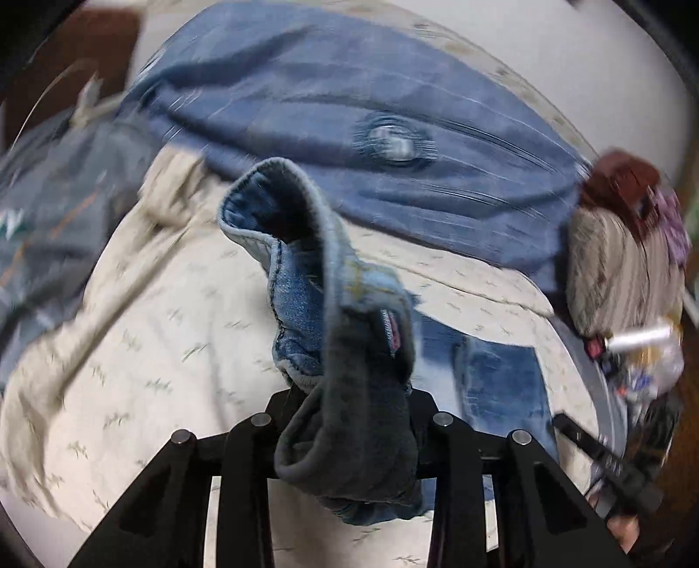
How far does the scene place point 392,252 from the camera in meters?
0.42

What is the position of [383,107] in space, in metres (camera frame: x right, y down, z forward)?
(0.066, -0.357, 0.400)

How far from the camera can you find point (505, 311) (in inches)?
16.52

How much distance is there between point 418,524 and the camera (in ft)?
0.54

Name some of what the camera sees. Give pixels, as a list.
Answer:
- striped pillow (620, 271)

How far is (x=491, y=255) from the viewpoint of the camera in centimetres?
50.3

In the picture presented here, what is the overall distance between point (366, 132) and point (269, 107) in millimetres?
179

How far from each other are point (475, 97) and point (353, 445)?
0.63m

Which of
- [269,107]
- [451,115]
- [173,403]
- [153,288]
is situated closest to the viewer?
[173,403]

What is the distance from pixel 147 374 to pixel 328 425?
0.676 feet

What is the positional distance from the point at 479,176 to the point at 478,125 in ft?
0.38

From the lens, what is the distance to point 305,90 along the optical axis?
1.219ft

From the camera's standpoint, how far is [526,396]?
0.885 ft

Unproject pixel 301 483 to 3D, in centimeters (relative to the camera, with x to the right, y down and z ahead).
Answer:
(-1.2, 4.7, 5.7)

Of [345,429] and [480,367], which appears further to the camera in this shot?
[480,367]

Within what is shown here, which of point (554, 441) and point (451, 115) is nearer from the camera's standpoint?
point (554, 441)

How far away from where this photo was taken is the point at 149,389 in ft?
0.56

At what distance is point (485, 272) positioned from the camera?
0.48 m
